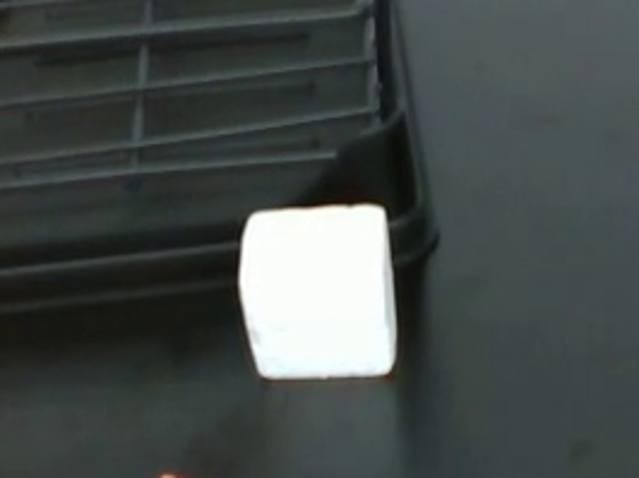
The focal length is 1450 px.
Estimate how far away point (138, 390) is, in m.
0.377
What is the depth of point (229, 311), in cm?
39.9
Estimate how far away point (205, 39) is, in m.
0.497
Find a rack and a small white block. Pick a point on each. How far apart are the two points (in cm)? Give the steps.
Rack: at (8, 133), depth ~ 46.0 cm
Small white block: at (318, 289), depth ~ 36.1 cm
Difference in the image plane ~ 11.3 cm
Depth difference = 46.0 - 36.1 = 9.9 cm
Distance = sqrt(difference in the image plane**2 + depth difference**2) = sqrt(11.3**2 + 9.9**2) = 15.0 cm
